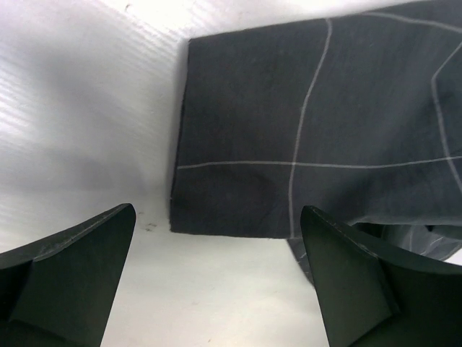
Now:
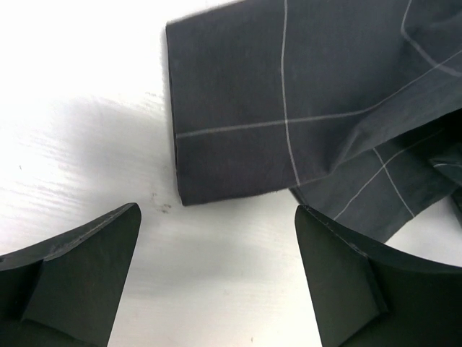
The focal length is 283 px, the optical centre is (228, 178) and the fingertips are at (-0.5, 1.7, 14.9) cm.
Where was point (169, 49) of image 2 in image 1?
[189, 72]
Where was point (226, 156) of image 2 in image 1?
[226, 189]
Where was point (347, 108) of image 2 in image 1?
[355, 161]
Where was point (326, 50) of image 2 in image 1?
[353, 97]
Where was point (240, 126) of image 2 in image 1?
[245, 162]
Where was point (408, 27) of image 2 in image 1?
[439, 86]
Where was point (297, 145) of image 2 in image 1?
[299, 191]
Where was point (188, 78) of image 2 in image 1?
[204, 108]
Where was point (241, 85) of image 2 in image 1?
[258, 121]
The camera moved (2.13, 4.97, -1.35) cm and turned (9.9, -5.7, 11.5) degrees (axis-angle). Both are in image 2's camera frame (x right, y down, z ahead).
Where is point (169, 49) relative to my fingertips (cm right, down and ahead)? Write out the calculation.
In image 1: (189, 72)
Lens distortion: small
With the camera's turn undone = (189, 72) rotated by (-9.9, 5.7, -11.5) degrees = (204, 132)
Shift in y = 132 - 49 = 83 px
Pixels from centre = 132 - 178 = -46 px
Depth = (focal length × move down - pixels from centre × move ahead) / shift = (283 × 4.97 - (-46) × (-1.35)) / 83 = (1406.51 - 62.1) / 83 = 1344.41 / 83 = 16.2 cm
Right of the camera = (x - centre x) × depth / focal length = (169 - 228) × 16.2 / 283 = -3.4 cm
Down from the camera = (y - centre y) × depth / focal length = (49 - 178) × 16.2 / 283 = -7.4 cm
Offset = (right, down, depth) - fingertips = (-3.4, -7.4, 16.2) - (-0.5, 1.7, 14.9) = (-2.9, -9.1, 1.3) cm
Would closing now pinch that exact spot? no
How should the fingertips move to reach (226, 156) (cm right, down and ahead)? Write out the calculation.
In image 1: (226, 189)
Lens distortion: small
With the camera's turn undone = (226, 189) rotated by (-9.9, 5.7, -11.5) degrees = (262, 236)
Shift in y = 236 - 156 = 80 px
Pixels from centre = 236 - 178 = 58 px
Depth = (focal length × move down - pixels from centre × move ahead) / shift = (283 × 4.97 - 58 × (-1.35)) / 80 = (1406.51 - (-78.3)) / 80 = 1484.81 / 80 = 18.6 cm
Right of the camera = (x - centre x) × depth / focal length = (226 - 228) × 18.6 / 283 = -0.1 cm
Down from the camera = (y - centre y) × depth / focal length = (156 - 178) × 18.6 / 283 = -1.4 cm
Offset = (right, down, depth) - fingertips = (-0.1, -1.4, 18.6) - (-0.5, 1.7, 14.9) = (0.4, -3.1, 3.7) cm
Would closing now pinch that exact spot? no
